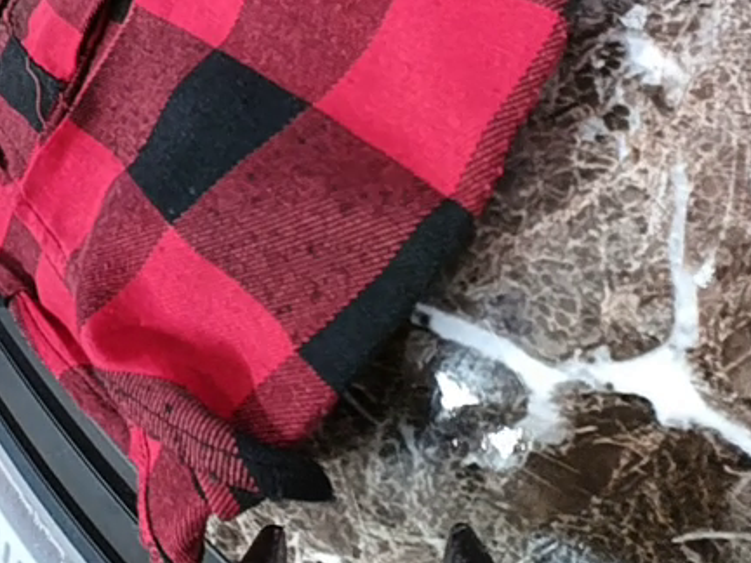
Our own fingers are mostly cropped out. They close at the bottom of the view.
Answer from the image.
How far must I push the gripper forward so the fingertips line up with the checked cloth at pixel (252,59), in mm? 81 millimetres
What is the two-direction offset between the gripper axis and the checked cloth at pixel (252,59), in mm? Left: 27 millimetres, up: 69 millimetres
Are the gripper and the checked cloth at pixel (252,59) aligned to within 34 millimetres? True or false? False
